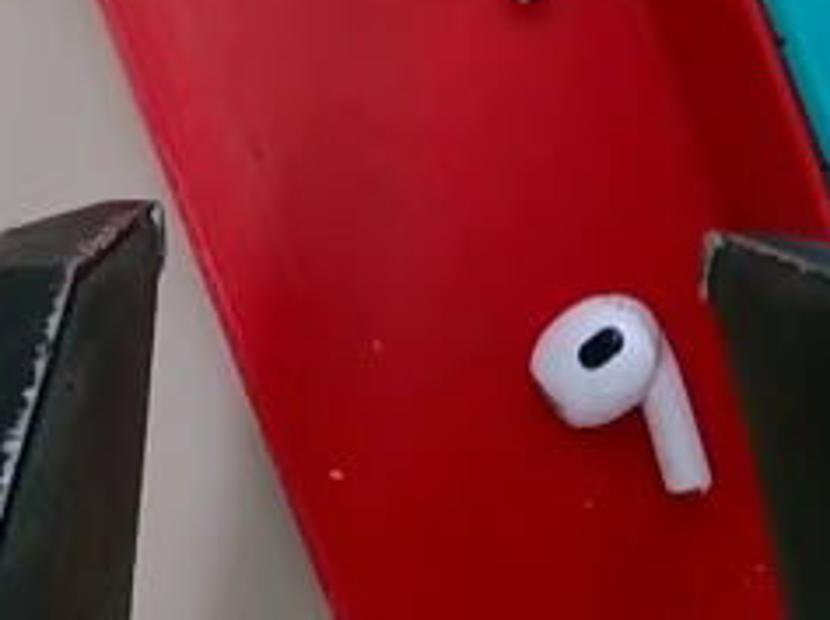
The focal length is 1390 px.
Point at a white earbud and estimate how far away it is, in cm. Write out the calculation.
Location: (604, 362)
Edges: (582, 426), (682, 376)
Size in the image = sqrt((682 - 582)^2 + (426 - 376)^2) = 112 px
Physical size ≈ 1.5 cm
Depth = focal length * physical size / size in the image = 1390 * 1.5 / 112 = 18.6 cm
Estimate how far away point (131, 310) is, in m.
0.09
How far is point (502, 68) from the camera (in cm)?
18.8
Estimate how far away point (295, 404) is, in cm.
18.4
